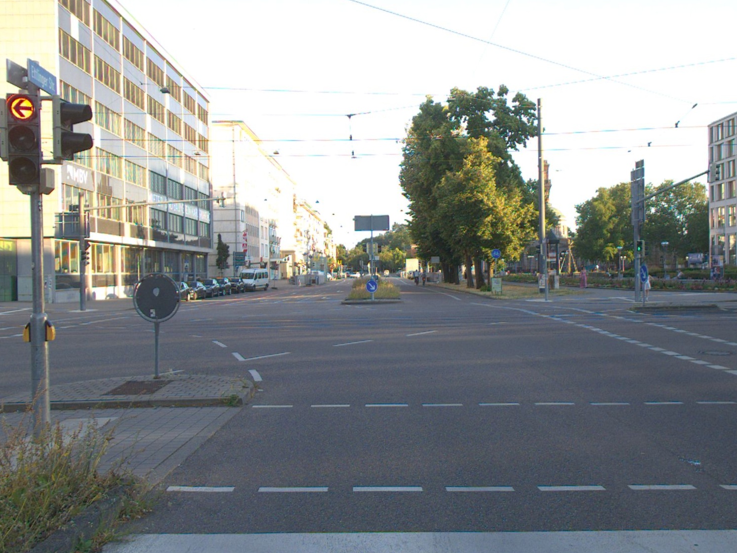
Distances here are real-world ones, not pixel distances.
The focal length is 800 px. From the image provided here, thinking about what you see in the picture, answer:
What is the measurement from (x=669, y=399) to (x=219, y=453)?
589 centimetres

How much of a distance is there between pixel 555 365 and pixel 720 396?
12.3 ft

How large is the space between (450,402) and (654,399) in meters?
2.69

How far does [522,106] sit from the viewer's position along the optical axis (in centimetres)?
6677

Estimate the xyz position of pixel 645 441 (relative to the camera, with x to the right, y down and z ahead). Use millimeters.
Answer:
(2640, 1500, 7559)

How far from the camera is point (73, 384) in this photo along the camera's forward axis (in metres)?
11.4

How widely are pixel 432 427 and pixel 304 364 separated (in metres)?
6.09

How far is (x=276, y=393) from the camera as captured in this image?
10695 millimetres

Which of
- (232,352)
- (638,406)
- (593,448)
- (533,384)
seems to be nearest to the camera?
(593,448)

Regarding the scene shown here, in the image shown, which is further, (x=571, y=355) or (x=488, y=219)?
(x=488, y=219)

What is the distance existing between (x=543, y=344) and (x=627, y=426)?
8.83 metres

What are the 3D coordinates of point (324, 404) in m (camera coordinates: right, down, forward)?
(-0.55, 1.51, 10.01)

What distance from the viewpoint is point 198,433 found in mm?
7979

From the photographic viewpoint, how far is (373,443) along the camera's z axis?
7.65 meters

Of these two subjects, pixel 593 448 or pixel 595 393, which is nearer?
pixel 593 448

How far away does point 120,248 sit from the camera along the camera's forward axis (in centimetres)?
6713

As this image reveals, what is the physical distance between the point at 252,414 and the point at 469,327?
12944 millimetres

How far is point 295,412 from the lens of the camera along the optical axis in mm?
9502

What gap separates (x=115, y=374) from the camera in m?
13.4

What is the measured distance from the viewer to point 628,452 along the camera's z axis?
7.19 m

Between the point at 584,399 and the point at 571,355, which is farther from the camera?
the point at 571,355

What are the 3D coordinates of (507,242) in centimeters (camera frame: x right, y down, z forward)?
(1006, -234, 5770)

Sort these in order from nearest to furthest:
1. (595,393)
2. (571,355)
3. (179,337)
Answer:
(595,393) < (571,355) < (179,337)
